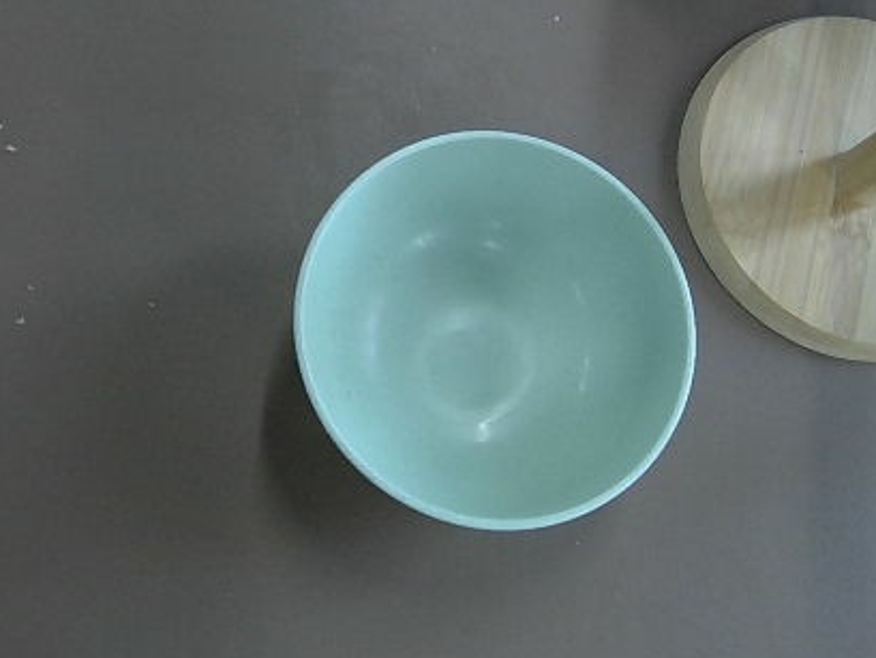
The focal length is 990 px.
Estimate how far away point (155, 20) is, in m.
0.401
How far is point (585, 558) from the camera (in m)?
0.366
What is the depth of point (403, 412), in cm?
35.5
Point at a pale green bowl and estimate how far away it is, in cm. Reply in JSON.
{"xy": [497, 320], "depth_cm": 37.2}
